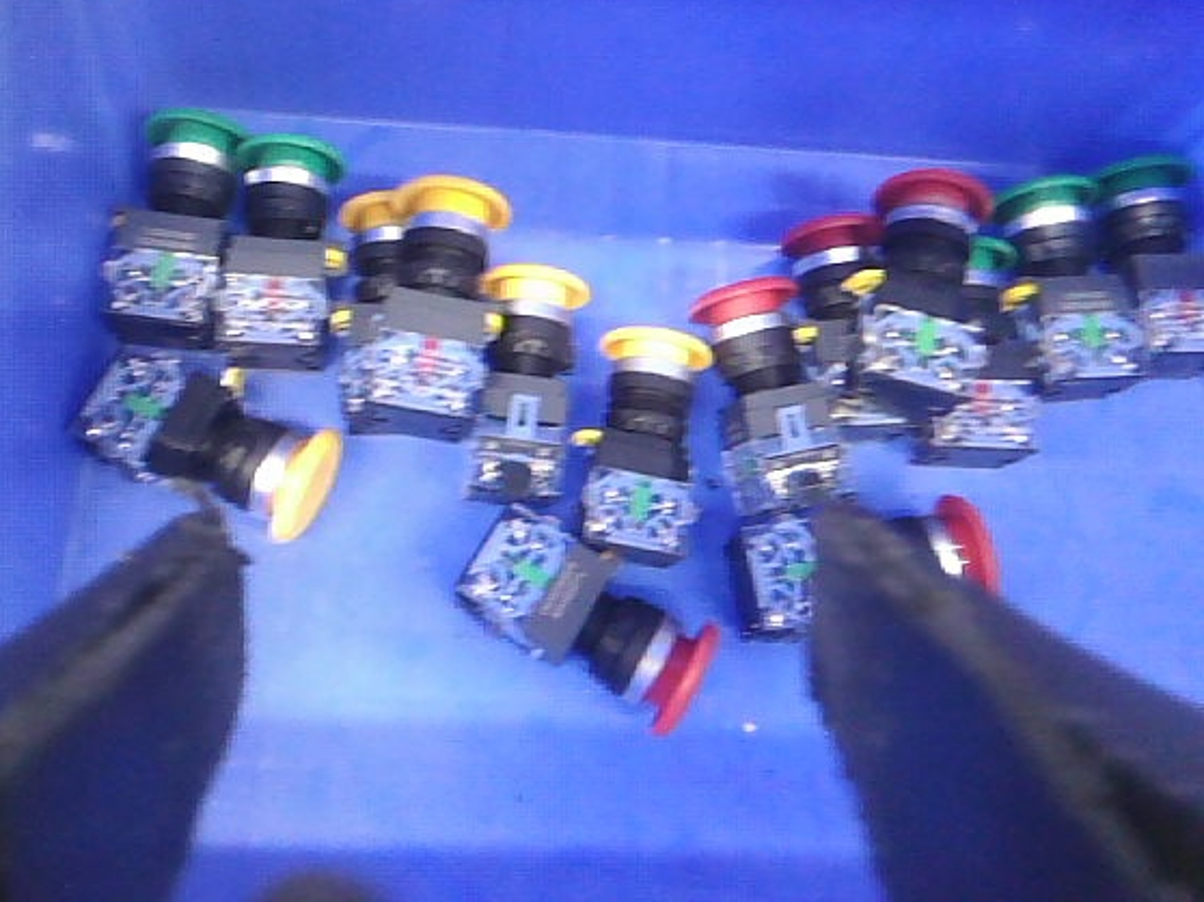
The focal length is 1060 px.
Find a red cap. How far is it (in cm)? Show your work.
Pixel: (756, 296)
Endpoints: (689, 314), (795, 286)
Apparent size = sqrt((795 - 689)**2 + (314 - 286)**2) = 110 px
True size ~ 3.7 cm
Distance = focal length * true size / apparent size = 1060 * 3.7 / 110 = 35.7 cm
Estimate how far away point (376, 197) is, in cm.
35.6
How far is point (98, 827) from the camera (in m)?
0.082
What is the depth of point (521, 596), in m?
0.324
